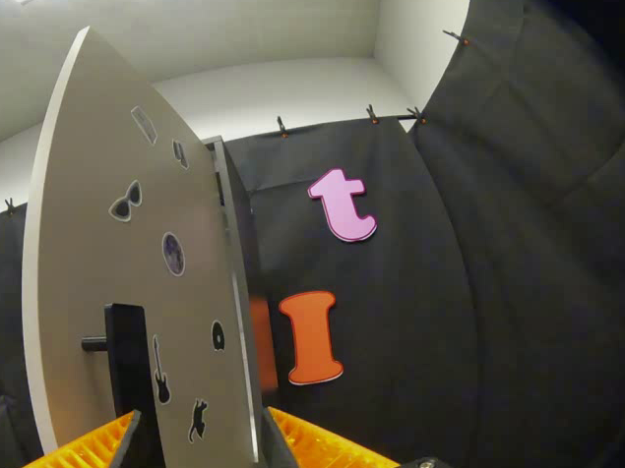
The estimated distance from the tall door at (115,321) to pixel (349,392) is 79cm.
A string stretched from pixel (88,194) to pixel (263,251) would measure 75cm.
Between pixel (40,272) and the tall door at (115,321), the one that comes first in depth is pixel (40,272).
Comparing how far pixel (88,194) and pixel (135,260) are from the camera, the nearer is pixel (88,194).
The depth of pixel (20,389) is 58cm.
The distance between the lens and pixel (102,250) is 15cm.
